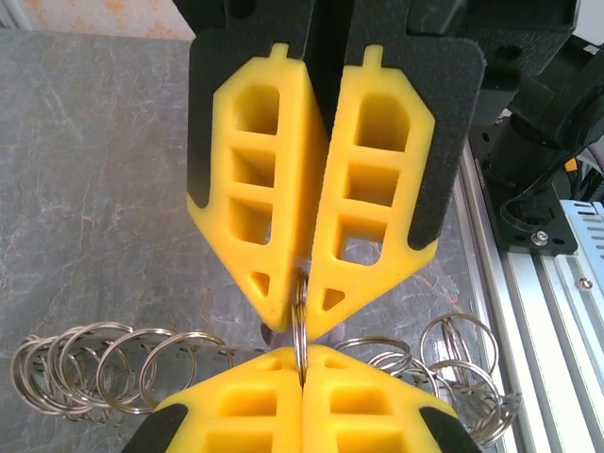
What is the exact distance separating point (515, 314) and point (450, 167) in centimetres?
29.1

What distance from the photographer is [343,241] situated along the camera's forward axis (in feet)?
0.299

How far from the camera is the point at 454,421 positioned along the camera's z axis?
6.0 centimetres

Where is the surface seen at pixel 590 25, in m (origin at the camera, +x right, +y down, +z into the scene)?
(0.209, -0.144, 0.264)

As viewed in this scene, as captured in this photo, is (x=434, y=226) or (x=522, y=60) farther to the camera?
(x=522, y=60)

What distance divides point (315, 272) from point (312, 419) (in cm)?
3.1

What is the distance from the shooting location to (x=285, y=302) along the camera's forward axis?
0.088m

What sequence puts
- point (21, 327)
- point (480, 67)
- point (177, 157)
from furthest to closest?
point (177, 157) > point (21, 327) > point (480, 67)

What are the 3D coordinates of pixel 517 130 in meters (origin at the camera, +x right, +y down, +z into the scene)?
(0.200, -0.088, 0.335)

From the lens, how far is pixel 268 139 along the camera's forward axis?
0.263 feet

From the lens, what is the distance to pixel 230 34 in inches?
3.11

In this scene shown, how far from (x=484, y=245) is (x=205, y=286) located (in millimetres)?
257

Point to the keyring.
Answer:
[299, 327]

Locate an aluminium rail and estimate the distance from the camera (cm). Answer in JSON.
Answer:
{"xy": [528, 311], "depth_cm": 30.6}

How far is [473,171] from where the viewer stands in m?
0.401

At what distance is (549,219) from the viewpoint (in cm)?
35.3

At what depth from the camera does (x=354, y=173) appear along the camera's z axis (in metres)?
0.080

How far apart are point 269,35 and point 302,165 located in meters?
0.028

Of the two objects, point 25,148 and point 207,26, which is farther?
point 25,148
